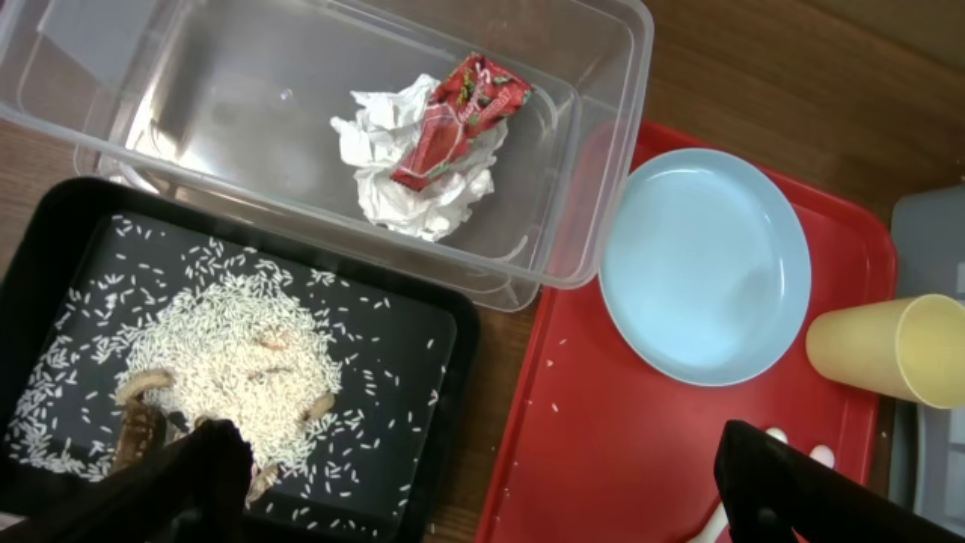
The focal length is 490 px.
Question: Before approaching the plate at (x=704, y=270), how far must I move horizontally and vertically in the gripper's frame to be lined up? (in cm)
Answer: 18.0 to the right, 10.0 down

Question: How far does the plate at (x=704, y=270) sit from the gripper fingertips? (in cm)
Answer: 35.1

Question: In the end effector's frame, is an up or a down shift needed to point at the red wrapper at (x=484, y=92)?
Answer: up

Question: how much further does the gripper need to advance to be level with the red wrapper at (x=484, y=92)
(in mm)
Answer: 305

